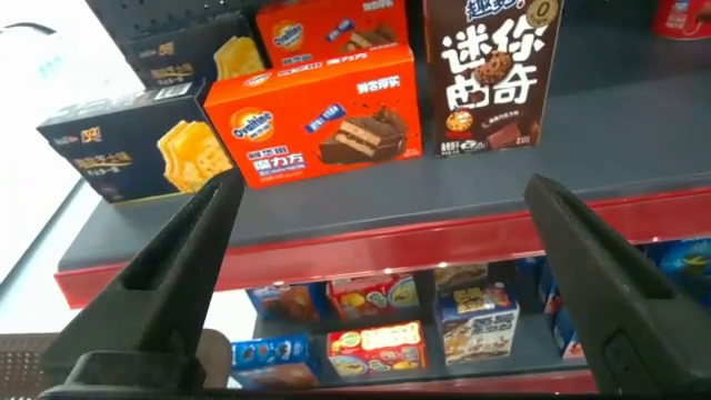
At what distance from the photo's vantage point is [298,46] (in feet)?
1.456

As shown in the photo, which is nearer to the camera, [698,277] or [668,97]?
[668,97]

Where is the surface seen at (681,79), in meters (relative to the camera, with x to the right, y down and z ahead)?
(0.323, -0.125, 0.354)

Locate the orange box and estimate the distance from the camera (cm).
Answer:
(317, 117), 30.7 cm

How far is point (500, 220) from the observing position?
0.938 ft

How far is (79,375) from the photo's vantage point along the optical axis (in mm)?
60

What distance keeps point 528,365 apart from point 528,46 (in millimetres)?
511

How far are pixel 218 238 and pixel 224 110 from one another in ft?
0.729

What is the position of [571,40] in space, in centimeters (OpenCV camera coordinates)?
(26.5, -20.2, 43.7)

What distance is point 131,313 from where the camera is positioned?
0.072 metres

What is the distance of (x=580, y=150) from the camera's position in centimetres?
31.3

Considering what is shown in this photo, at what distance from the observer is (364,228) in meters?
0.306

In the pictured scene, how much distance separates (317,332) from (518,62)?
1.875 feet

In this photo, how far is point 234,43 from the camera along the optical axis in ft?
1.455

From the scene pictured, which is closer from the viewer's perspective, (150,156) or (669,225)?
(669,225)

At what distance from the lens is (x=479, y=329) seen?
0.520 m

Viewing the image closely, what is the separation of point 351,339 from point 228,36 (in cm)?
46.5

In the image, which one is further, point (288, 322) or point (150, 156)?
point (288, 322)
